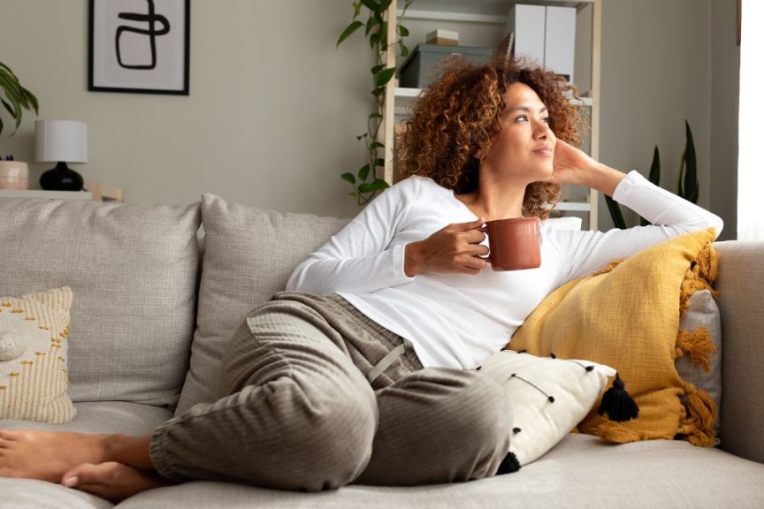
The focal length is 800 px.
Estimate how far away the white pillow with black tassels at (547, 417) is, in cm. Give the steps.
Edges: (477, 372), (616, 372)
Real size ~ 23.9 cm
Size in pixels = 616 - 477 = 139 px
Depth = focal length * real size / size in pixels = 800 * 23.9 / 139 = 137.6 cm
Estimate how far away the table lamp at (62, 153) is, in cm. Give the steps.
Edges: (61, 120), (61, 191)
Real size ~ 28.6 cm
Size in pixels = 191 - 120 = 71 px
Depth = focal length * real size / size in pixels = 800 * 28.6 / 71 = 322.3 cm
